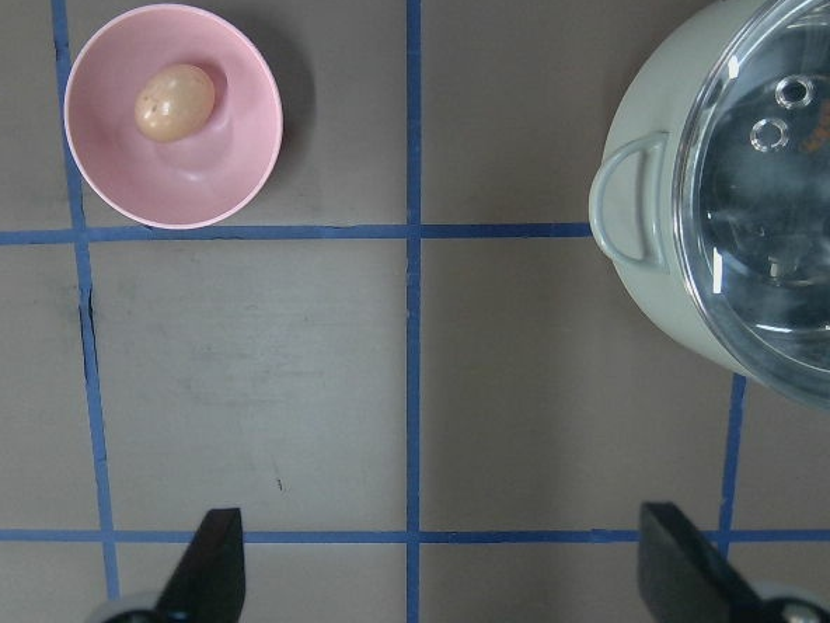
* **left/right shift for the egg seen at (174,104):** left 0.151 meters
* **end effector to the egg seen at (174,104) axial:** 0.283 meters
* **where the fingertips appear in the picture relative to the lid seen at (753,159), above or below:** below
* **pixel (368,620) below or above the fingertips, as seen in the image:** below
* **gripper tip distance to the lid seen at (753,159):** 0.360 meters
